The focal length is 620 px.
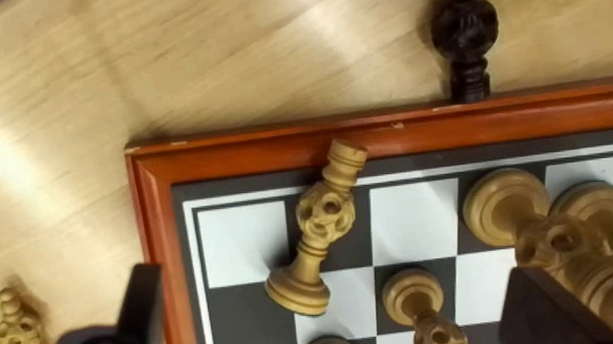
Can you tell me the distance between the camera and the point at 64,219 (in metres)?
0.291

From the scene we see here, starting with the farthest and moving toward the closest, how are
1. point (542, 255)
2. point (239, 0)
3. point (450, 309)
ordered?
1. point (450, 309)
2. point (239, 0)
3. point (542, 255)

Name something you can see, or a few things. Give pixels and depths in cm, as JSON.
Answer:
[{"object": "chess board", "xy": [263, 155], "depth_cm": 28.0}]

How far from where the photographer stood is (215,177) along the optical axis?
28.0 centimetres

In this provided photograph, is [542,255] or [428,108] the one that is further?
[428,108]

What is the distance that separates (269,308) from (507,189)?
0.387 feet

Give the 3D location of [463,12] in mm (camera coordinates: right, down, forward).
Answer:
(62, -63, 266)

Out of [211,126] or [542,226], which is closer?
[542,226]

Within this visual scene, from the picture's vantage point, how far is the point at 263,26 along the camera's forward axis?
27.8cm

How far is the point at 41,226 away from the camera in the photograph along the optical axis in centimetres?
29.0

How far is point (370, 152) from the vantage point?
28.2cm

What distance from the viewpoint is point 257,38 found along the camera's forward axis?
279mm

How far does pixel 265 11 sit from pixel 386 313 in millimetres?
152

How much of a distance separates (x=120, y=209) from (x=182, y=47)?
0.083 m

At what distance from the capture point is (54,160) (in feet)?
0.923

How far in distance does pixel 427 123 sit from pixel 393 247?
0.058 meters

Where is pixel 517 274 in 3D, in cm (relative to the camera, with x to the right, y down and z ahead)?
(5.2, 2.6, 16.2)

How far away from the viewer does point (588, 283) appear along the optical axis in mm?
213
